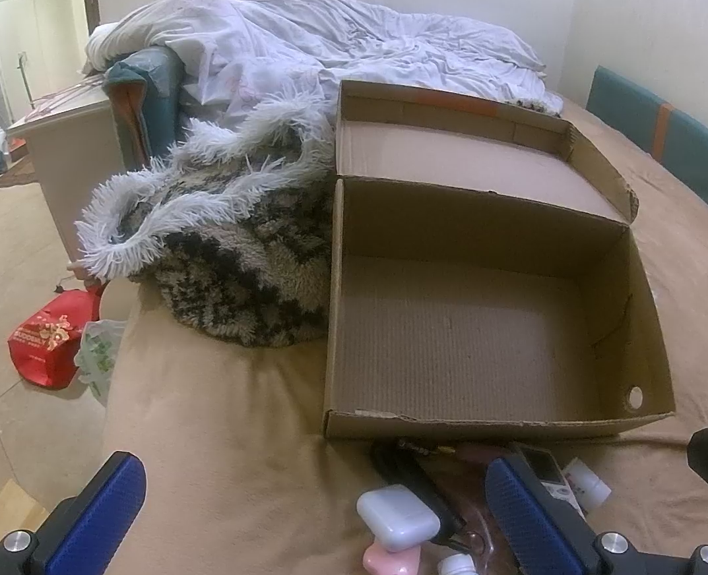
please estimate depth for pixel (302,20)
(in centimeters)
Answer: 120.4cm
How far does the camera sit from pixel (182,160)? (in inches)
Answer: 16.7in
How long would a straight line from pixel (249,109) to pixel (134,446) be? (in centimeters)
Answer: 45.5cm
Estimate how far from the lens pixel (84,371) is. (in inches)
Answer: 26.5in
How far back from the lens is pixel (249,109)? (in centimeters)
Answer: 52.1cm
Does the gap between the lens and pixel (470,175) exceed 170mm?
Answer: Yep
